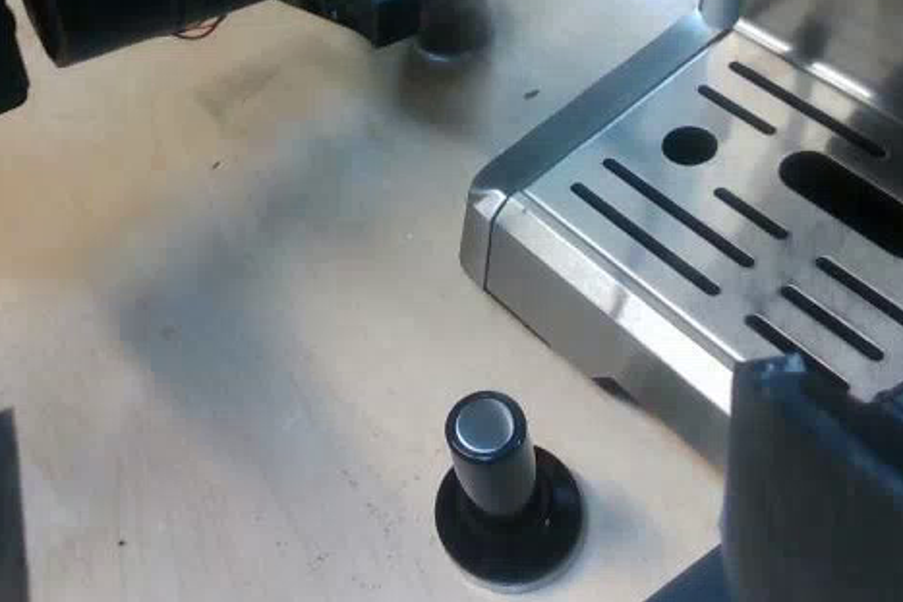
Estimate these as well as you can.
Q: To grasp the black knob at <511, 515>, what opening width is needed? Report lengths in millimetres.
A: 47
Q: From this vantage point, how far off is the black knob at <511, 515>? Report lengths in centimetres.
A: 37.9
